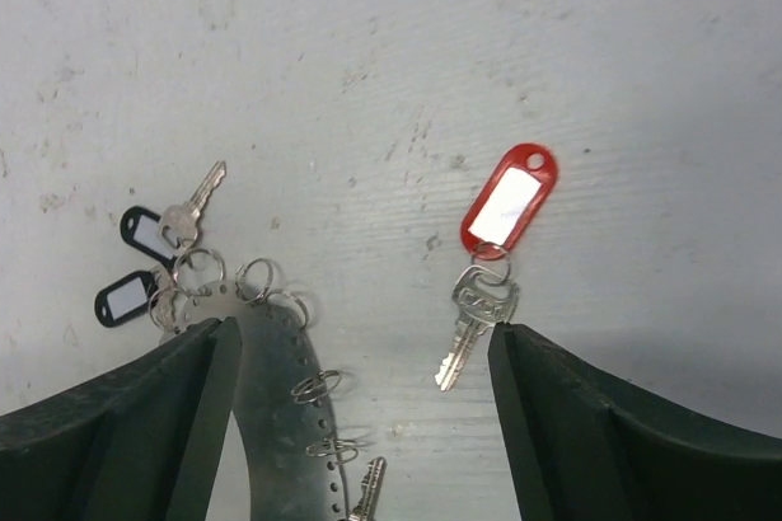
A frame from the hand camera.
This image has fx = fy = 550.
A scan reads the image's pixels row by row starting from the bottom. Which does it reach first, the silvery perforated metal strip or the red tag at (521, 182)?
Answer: the silvery perforated metal strip
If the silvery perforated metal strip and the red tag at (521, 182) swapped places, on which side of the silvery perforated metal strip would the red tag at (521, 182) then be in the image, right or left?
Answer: left
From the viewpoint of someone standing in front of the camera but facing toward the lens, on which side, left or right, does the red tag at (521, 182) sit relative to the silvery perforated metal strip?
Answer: left
